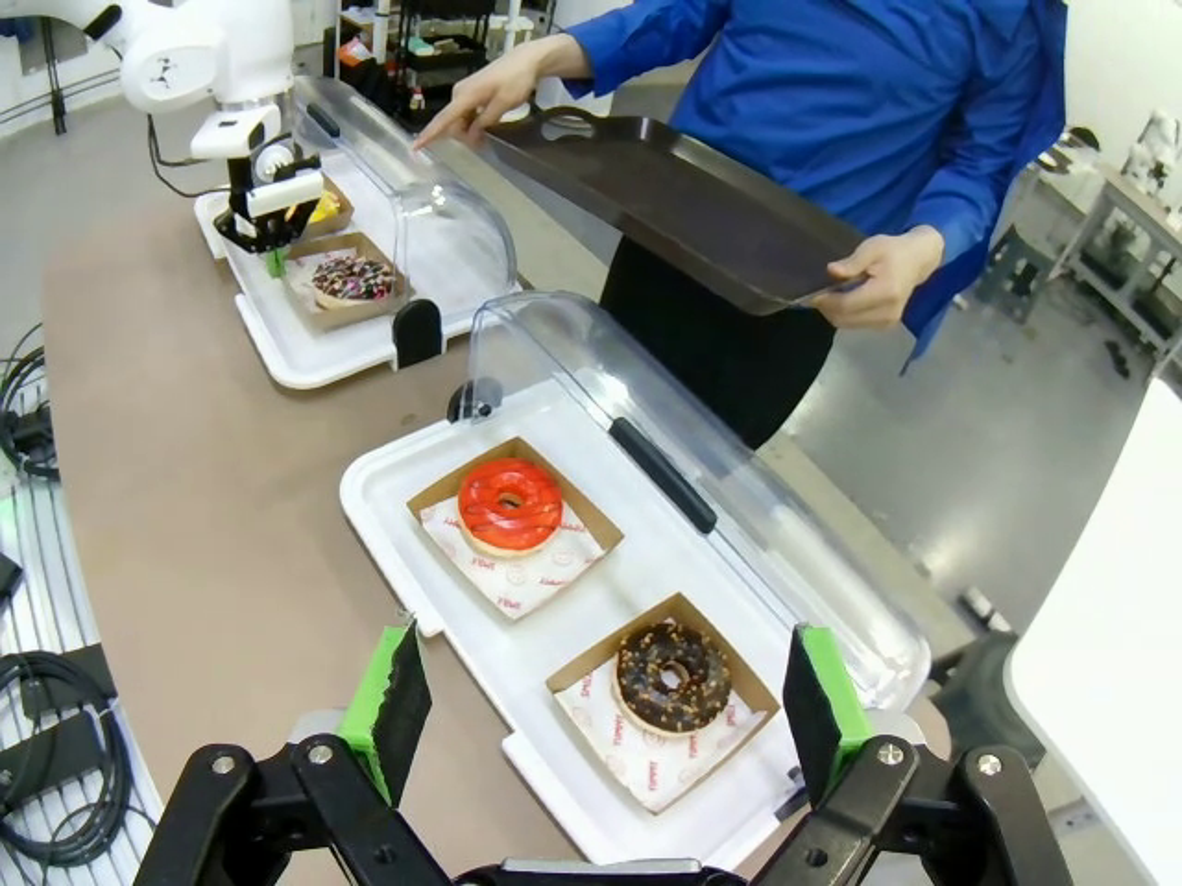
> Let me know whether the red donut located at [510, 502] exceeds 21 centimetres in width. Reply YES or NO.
NO
